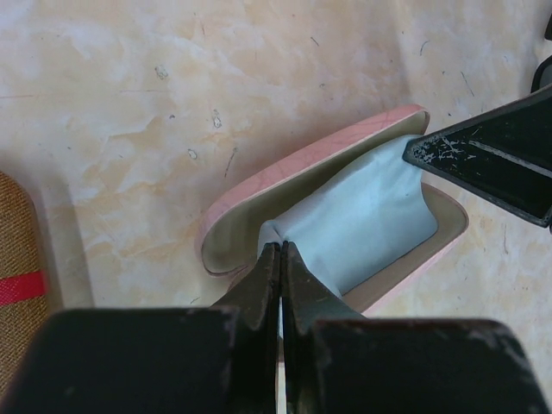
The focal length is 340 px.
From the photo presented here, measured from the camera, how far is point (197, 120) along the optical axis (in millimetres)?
190

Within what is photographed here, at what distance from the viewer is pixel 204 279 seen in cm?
18.7

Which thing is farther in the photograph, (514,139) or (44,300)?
(514,139)

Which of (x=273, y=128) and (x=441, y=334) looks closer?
(x=441, y=334)

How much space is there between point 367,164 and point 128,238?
13.3 cm

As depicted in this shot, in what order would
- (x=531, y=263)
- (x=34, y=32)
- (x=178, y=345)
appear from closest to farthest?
(x=178, y=345) < (x=34, y=32) < (x=531, y=263)

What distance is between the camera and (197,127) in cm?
19.0

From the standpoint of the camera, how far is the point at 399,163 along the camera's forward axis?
200mm

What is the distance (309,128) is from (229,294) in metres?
0.153

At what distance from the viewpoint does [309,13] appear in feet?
0.739

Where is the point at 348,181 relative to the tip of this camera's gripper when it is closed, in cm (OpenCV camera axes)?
(3.6, -3.3, 3.1)

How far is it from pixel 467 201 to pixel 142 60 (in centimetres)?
26.2

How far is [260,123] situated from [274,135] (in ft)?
0.037

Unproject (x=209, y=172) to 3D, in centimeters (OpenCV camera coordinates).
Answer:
(-4.0, -2.0, 19.1)

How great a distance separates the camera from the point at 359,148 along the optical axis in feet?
0.591

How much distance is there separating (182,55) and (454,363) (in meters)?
0.200

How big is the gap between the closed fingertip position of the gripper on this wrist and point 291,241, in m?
0.007

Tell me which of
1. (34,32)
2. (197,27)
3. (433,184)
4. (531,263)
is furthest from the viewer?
(531,263)

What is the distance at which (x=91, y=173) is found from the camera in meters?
0.166

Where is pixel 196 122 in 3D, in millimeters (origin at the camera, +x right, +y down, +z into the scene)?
(-47, -48, 190)

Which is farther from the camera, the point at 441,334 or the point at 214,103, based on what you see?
the point at 214,103

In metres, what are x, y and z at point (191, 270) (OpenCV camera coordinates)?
(-0.048, 0.034, 0.184)

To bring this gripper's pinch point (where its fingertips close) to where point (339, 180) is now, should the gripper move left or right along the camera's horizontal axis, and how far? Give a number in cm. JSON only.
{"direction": "right", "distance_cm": 3.0}

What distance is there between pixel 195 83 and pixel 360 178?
10.8 cm

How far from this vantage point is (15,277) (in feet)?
0.410

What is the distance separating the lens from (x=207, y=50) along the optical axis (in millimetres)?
195

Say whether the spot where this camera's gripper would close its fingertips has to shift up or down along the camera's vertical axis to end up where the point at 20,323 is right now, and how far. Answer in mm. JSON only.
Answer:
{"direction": "down", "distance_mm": 24}
